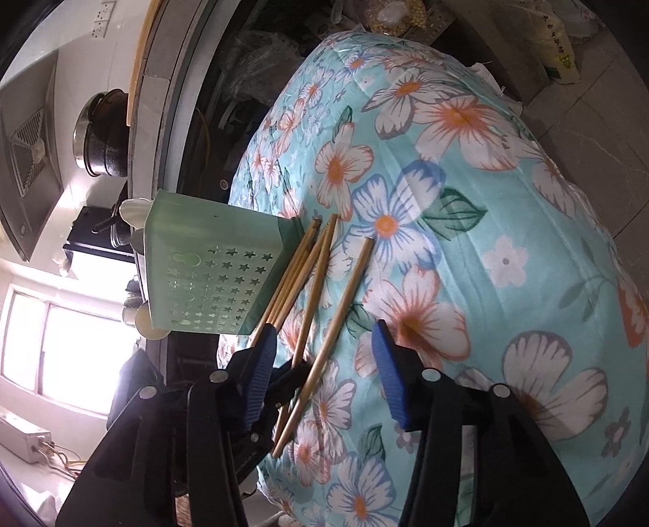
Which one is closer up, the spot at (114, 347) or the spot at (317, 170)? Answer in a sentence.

I'd say the spot at (317, 170).

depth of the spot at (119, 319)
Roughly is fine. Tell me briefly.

About 135 cm.

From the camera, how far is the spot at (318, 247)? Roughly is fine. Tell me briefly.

19 cm.

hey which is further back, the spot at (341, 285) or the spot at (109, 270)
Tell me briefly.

Looks like the spot at (109, 270).

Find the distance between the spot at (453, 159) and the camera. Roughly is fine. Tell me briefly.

9 cm from the camera.

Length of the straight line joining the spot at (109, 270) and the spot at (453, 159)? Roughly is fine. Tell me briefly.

About 201 cm.

